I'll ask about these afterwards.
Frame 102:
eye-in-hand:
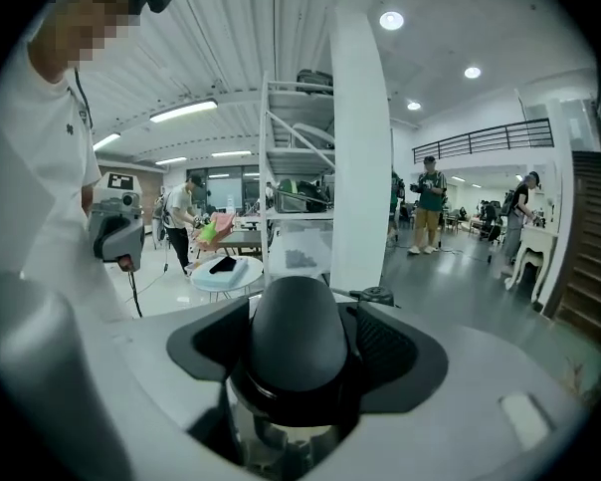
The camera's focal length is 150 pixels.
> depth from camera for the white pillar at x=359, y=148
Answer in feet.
2.2 feet
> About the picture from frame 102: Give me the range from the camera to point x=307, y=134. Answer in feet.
3.1 feet
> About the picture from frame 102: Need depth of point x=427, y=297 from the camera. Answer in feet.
4.3 feet
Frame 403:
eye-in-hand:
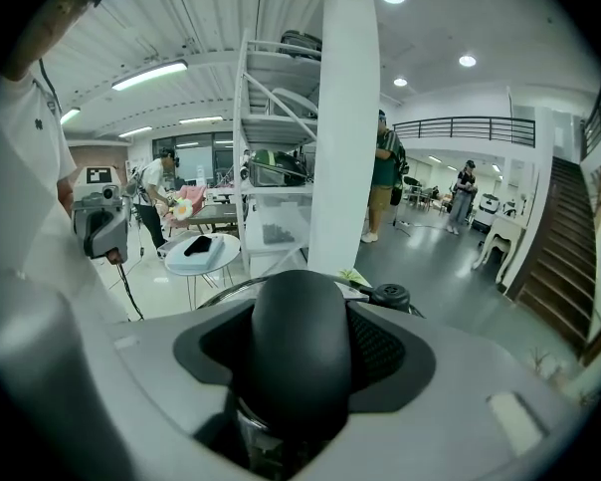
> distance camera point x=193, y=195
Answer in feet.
8.3 feet
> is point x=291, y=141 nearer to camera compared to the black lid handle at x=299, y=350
No
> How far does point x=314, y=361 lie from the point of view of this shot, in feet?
0.2 feet
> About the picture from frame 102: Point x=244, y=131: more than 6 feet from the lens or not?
Yes
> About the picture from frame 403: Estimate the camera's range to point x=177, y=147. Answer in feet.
13.8 feet
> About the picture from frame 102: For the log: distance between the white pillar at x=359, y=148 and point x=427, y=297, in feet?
5.5 feet
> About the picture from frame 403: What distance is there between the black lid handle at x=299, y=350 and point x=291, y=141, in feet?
5.8 feet
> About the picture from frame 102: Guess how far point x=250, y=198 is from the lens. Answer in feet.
18.9 feet
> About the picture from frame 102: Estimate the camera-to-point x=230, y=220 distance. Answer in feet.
9.9 feet
